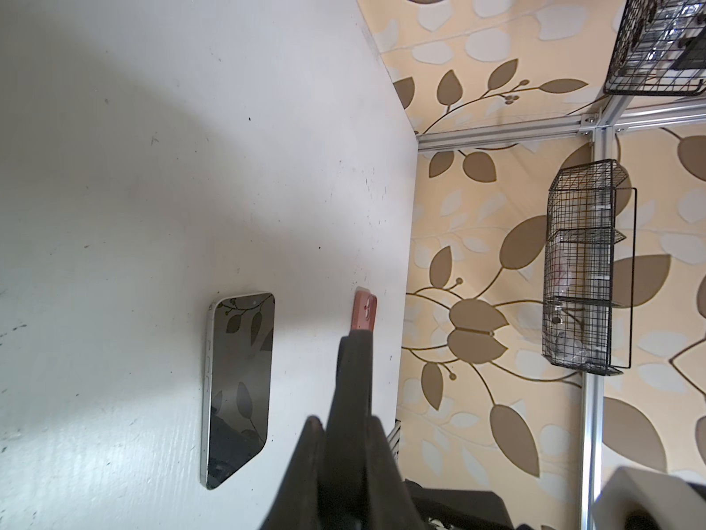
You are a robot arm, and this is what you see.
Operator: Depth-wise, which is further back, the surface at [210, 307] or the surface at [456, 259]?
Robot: the surface at [456, 259]
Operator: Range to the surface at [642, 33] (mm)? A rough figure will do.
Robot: 299 millimeters
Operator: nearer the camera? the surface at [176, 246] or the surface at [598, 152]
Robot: the surface at [176, 246]
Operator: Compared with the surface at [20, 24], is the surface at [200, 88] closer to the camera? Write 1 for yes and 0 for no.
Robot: 0
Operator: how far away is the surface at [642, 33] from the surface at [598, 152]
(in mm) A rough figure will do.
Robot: 467 millimeters
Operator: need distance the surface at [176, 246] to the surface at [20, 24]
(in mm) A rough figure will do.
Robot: 120 millimeters
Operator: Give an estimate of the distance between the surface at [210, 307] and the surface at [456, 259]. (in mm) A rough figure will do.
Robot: 699 millimeters
